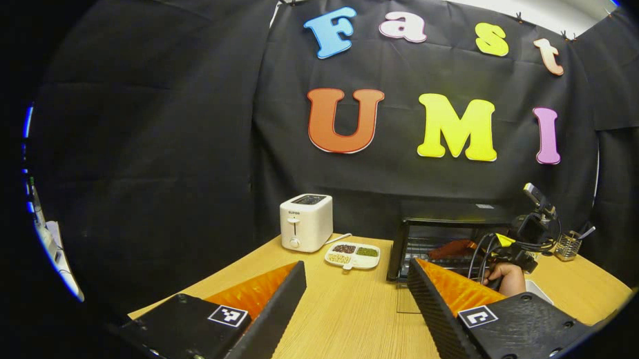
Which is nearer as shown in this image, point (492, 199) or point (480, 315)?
point (480, 315)

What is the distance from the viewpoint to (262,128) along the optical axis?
2.883 feet

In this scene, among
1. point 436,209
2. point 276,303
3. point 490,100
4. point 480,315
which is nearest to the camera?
point 480,315

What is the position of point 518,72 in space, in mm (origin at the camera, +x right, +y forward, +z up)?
(845, 553, 540)

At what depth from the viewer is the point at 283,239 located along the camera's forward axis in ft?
2.090

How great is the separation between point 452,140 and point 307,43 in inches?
31.74

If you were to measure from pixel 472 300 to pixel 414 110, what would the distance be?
2.697 ft

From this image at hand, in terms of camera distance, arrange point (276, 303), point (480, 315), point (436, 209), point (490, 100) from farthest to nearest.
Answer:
point (490, 100)
point (436, 209)
point (276, 303)
point (480, 315)

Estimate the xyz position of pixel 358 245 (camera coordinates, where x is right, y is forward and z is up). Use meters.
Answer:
(0.114, 0.640, -0.230)

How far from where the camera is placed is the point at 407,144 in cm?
76.1

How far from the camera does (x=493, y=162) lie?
64.6 centimetres

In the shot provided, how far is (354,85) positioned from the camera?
0.820 meters

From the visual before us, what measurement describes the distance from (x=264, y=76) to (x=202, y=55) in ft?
1.037

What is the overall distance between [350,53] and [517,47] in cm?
85.2

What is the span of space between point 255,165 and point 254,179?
70mm

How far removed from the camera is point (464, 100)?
2.242 feet

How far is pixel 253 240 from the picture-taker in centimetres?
94.4

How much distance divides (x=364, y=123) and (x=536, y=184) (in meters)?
0.794

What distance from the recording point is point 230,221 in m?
0.841

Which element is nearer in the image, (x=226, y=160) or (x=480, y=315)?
(x=480, y=315)

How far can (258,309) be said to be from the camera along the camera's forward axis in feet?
0.287

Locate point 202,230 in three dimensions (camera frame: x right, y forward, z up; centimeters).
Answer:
(-45.7, 74.1, -22.2)

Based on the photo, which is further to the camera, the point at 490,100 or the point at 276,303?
the point at 490,100
